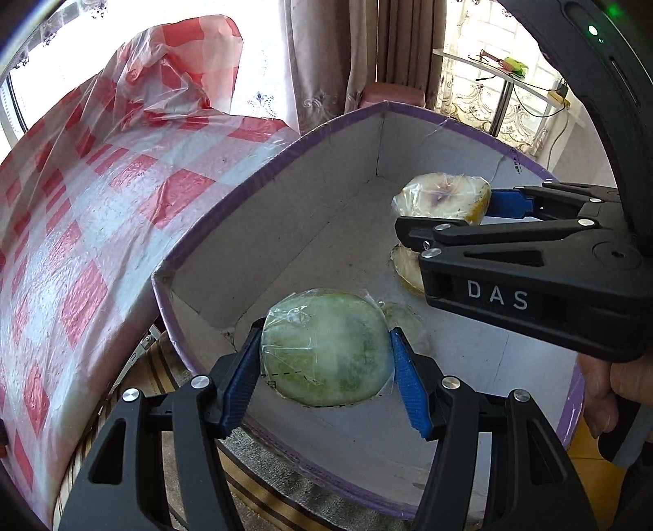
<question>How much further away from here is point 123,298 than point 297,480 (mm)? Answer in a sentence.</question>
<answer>The gap is 32 millimetres.</answer>
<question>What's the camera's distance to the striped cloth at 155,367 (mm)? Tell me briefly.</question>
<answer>Depth: 123 millimetres.</answer>
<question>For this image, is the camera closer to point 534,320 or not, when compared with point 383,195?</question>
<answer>Yes.</answer>
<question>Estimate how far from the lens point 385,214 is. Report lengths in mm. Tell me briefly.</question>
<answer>Close to 292 millimetres.</answer>
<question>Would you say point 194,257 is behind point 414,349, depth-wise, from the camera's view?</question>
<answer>No.</answer>
